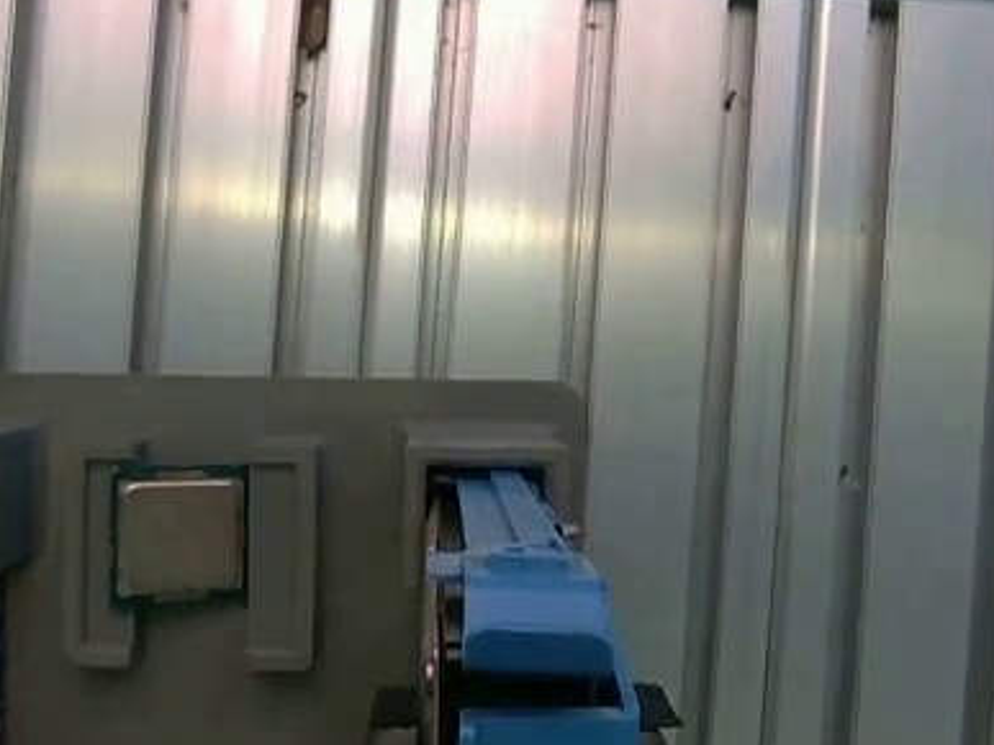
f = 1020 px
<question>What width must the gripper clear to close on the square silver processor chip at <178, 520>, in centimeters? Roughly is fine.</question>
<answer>3 cm</answer>
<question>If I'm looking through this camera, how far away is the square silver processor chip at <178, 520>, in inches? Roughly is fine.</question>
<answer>10 in</answer>
